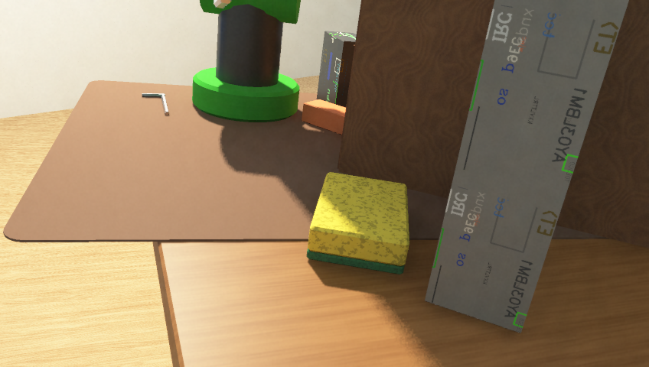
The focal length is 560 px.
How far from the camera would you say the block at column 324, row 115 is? about 642 millimeters
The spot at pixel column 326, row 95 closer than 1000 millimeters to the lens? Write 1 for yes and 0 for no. 1
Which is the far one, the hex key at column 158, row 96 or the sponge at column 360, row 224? the hex key
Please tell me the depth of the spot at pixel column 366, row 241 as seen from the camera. about 371 millimeters
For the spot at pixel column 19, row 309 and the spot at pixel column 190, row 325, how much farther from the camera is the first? about 1277 millimeters
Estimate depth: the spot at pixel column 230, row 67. about 637 millimeters
